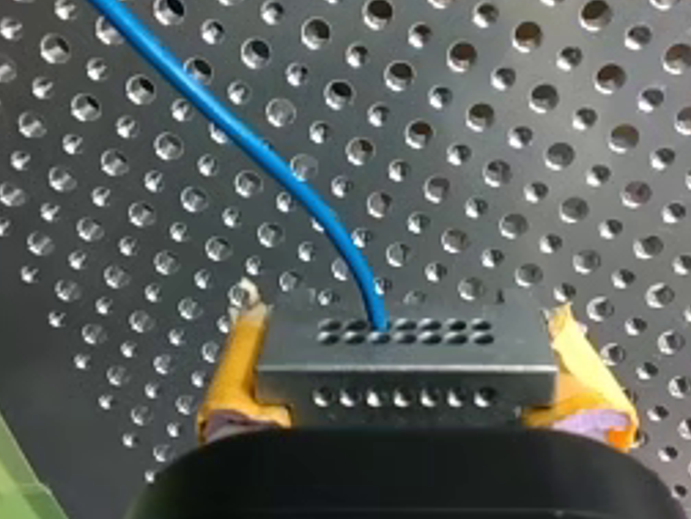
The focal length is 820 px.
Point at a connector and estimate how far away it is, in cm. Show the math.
Pixel: (407, 374)
Edges: (259, 359), (555, 359)
Apparent size = 555 - 259 = 296 px
Actual size ≈ 4.1 cm
Depth = focal length · actual size / apparent size = 820 · 4.1 / 296 = 11.4 cm
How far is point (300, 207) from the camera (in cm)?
27.9
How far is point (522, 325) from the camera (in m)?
0.12
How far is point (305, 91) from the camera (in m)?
0.26
